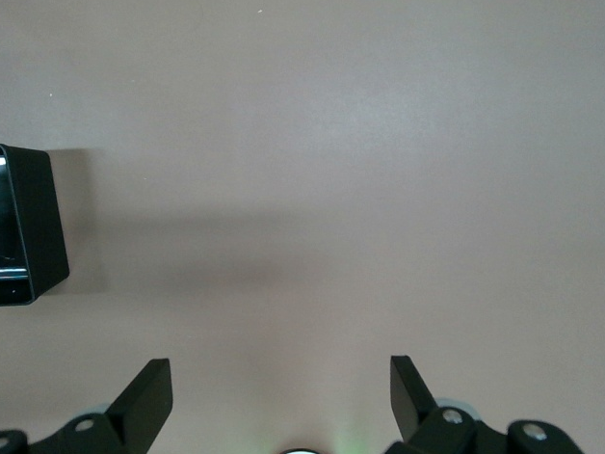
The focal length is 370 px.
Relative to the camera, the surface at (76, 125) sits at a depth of 62 centimeters.
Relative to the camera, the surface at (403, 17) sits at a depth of 57 centimeters.
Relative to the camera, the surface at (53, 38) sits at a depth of 59 centimeters.
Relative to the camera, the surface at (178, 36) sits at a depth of 59 centimeters.
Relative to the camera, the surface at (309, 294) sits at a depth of 66 centimeters.
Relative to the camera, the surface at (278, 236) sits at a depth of 64 centimeters.
